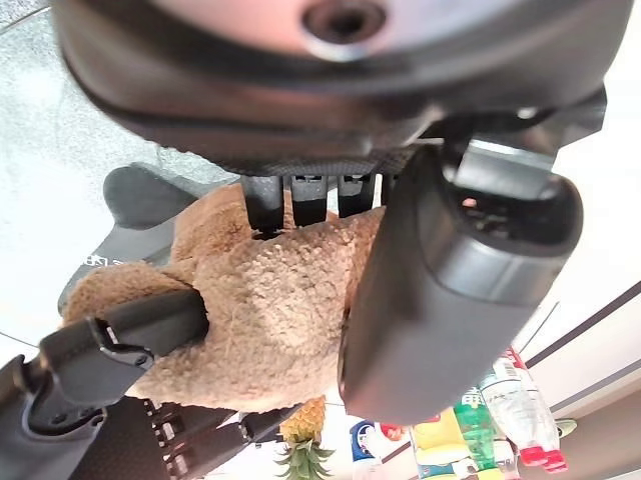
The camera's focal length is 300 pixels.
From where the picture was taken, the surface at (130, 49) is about 1.7 inches away.
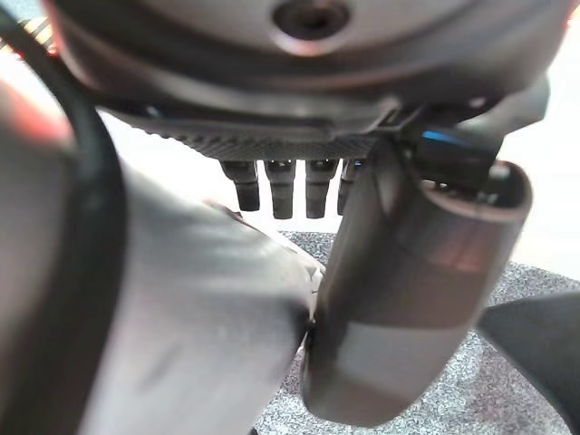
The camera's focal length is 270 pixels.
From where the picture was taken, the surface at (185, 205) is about 3.1 inches away.
